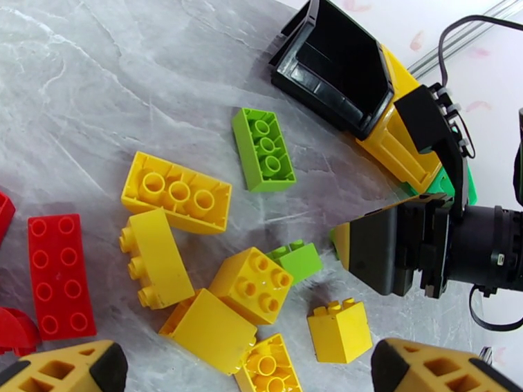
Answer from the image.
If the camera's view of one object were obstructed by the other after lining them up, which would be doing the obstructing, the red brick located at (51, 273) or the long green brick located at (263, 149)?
The red brick.
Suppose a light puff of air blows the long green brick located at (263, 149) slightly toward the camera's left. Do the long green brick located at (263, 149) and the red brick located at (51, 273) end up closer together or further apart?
Closer together.
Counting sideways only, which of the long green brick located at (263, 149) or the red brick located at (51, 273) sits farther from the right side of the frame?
The red brick.
